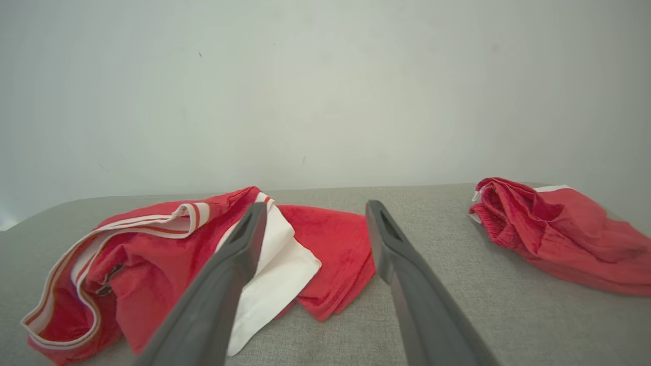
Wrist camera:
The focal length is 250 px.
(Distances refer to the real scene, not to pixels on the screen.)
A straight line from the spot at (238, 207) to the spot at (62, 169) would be 829 mm long.
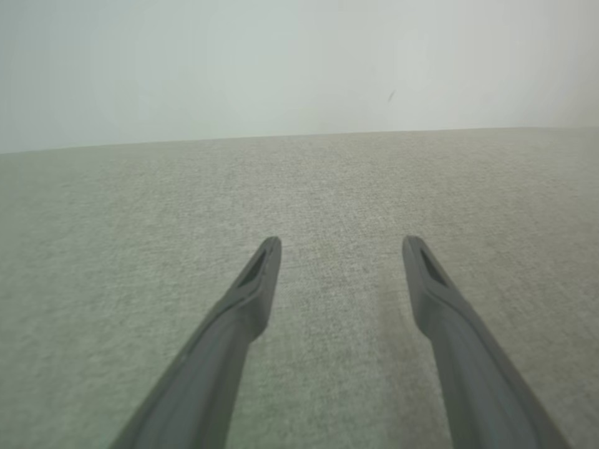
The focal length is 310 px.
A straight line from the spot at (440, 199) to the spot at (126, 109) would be 415 mm long.
